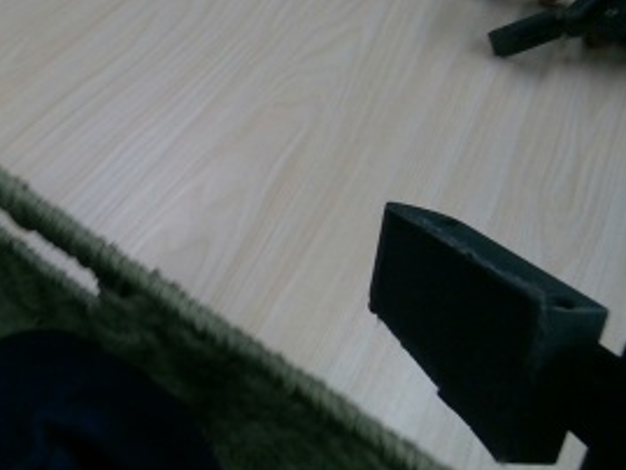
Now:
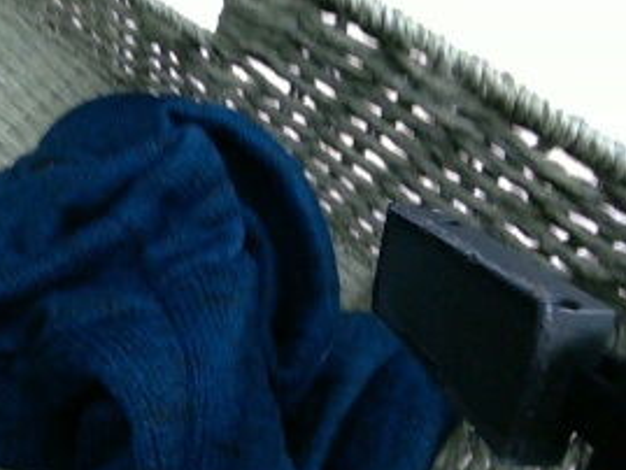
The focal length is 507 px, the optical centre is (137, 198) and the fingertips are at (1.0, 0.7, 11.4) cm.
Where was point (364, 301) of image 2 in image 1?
out of view
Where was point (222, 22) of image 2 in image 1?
[101, 303]
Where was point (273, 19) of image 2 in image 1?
[141, 315]
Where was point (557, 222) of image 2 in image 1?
out of view
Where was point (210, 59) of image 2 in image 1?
[99, 322]
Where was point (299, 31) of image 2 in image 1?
[164, 328]
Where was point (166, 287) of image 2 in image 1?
out of view
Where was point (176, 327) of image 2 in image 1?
out of view
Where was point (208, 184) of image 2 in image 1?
out of view
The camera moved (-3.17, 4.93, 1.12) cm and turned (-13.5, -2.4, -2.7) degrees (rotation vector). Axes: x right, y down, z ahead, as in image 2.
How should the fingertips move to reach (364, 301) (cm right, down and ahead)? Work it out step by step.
In image 1: out of view, so can't triangulate
Depth by eye ≈ 20.7 cm
Right of the camera = (x − centre x) × depth / focal length = (364 − 137) × 20.7 / 507 = 9.3 cm
Down from the camera = (y − centre y) × depth / focal length = (301 − 198) × 20.7 / 507 = 4.2 cm
From the fingertips = (right, down, depth) − fingertips = (9.3, 4.2, 20.7) − (1.0, 0.7, 11.4) = (8.3, 3.5, 9.3) cm
Between the fingers? no
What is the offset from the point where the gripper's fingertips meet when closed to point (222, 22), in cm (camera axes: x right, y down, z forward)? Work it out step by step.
In image 1: (101, 303)
Lens distortion: small
Without the rotation = (101, 303) rotated by (13.5, 2.4, 2.7) degrees = (121, 181)
Disparity in y = 181 − 22 = 159 px
Pixels from centre = 181 − 198 = -17 px
Depth = (focal length × move down − pixels from centre × move ahead) / disparity = (507 × 4.93 − (-17) × 1.12) / 159 = (2499.51 − (-19.04)) / 159 = 2518.55 / 159 = 15.8 cm
Right of the camera = (x − centre x) × depth / focal length = (222 − 137) × 15.8 / 507 = 2.6 cm
Down from the camera = (y − centre y) × depth / focal length = (22 − 198) × 15.8 / 507 = -5.5 cm
From the fingertips = (right, down, depth) − fingertips = (2.6, -5.5, 15.8) − (1.0, 0.7, 11.4) = (1.6, -6.2, 4.4) cm
Between the fingers? no
